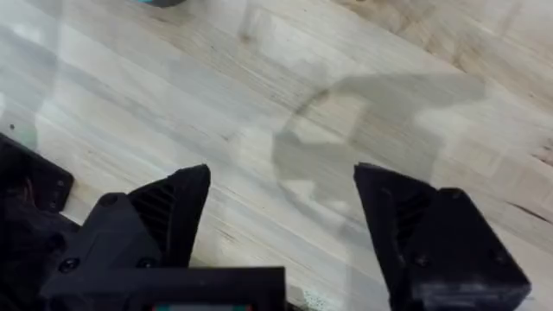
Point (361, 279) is 0.0 inches above the tabletop.
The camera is 15.9 inches above the tabletop.
